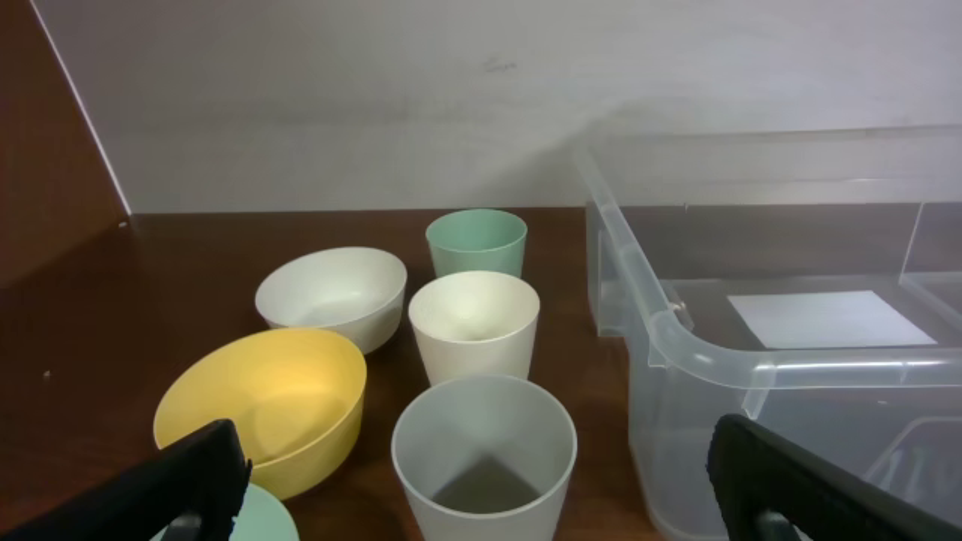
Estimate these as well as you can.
**Could the gripper sweep through the whole left half of the photo and hit the part of the container at (743, 215)?**
no

**Imagine arms parked at each side of the frame. Which arm, right or left, would need to stretch more to reach the bowl at (278, 382)?**
right

**Suppose the right side of the image were blacked out. Would the bowl at (278, 382) be hidden?**
no

